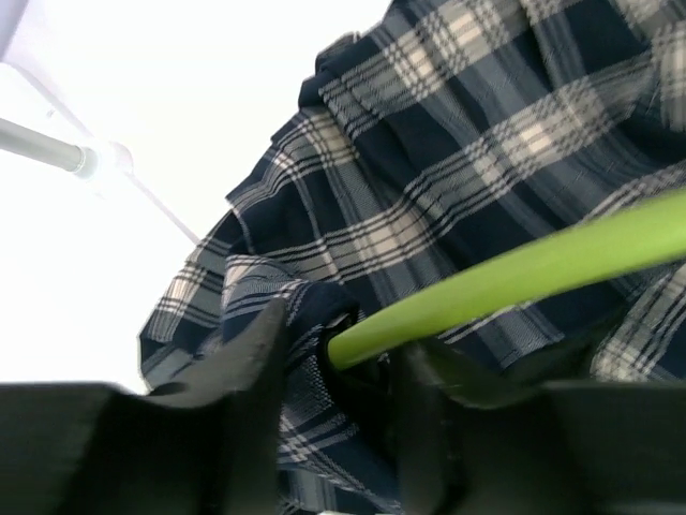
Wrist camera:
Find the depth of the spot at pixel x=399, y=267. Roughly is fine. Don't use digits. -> Twenty-three centimetres.
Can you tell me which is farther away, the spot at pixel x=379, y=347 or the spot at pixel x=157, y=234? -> The spot at pixel x=157, y=234.
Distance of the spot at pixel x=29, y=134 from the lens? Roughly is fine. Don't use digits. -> Thirty-four centimetres.
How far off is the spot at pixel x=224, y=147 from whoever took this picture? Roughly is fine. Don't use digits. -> Thirty-eight centimetres.
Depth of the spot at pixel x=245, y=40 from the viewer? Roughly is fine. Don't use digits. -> Thirty-eight centimetres.
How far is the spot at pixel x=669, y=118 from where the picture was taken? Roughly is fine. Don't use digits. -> Twenty-two centimetres.
